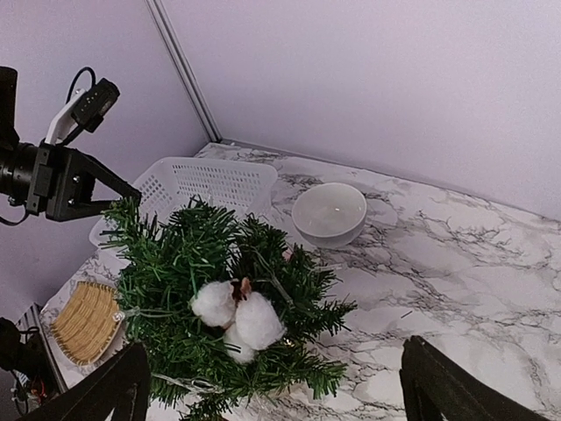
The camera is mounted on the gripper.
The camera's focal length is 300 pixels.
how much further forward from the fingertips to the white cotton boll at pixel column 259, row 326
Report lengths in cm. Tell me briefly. Still 5.6 cm.
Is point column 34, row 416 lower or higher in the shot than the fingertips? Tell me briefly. In the shot, point column 34, row 416 appears lower than the fingertips.
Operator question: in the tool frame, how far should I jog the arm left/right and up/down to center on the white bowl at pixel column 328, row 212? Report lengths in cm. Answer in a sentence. You'd move 9.5 cm right and 14.1 cm down.
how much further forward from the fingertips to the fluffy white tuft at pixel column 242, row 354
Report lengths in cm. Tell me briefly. Still 5.3 cm.
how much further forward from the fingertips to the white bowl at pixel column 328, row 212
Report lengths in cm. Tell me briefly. Still 39.1 cm.
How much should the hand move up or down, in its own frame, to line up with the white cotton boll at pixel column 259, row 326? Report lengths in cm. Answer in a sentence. It's 4.5 cm down.
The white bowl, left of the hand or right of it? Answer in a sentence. It's right for the white bowl.
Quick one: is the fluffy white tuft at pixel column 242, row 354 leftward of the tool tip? yes
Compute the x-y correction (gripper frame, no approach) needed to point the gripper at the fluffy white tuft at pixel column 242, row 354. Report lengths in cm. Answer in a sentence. Shift 2.0 cm left and 6.9 cm down.
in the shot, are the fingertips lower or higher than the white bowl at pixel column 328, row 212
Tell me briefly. The fingertips are lower in the shot.
